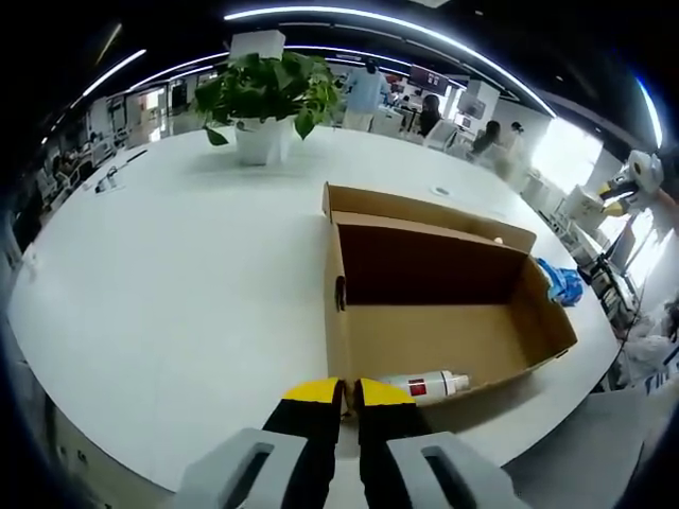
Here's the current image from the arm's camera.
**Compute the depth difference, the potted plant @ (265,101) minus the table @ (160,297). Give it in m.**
0.111 meters

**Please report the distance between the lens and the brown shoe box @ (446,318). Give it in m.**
0.259 meters

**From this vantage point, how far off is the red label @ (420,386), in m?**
0.168 meters

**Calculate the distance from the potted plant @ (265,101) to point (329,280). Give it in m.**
0.390 meters

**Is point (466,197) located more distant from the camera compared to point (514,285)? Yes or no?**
yes

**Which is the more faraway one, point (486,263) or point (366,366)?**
point (486,263)

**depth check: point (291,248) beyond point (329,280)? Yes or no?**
yes

